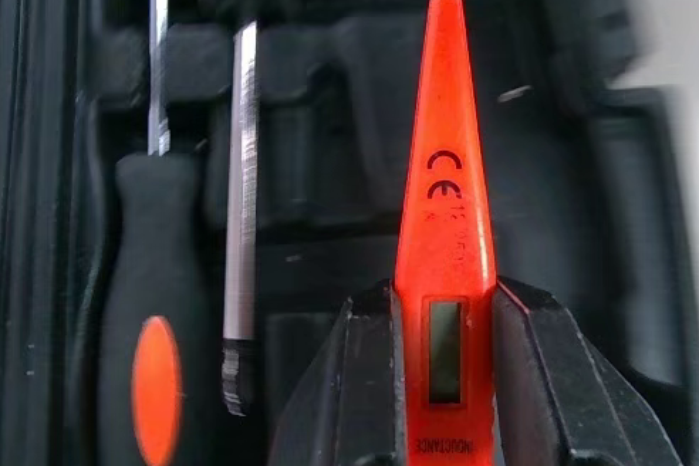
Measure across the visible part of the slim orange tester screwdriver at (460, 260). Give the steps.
True span ≈ 1.6 cm
Edges: (397, 260), (495, 260)
Apparent span = 495 - 397 = 98 px
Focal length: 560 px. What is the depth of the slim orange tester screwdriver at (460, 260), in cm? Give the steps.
Depth = focal length · true span / apparent span = 560 · 1.6 / 98 = 9.1 cm
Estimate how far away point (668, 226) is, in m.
0.12
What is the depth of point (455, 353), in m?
0.09
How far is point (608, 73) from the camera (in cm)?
12.9
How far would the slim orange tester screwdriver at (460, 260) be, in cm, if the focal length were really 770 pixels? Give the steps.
Depth = focal length · true span / apparent span = 770 · 1.6 / 98 = 12.6 cm
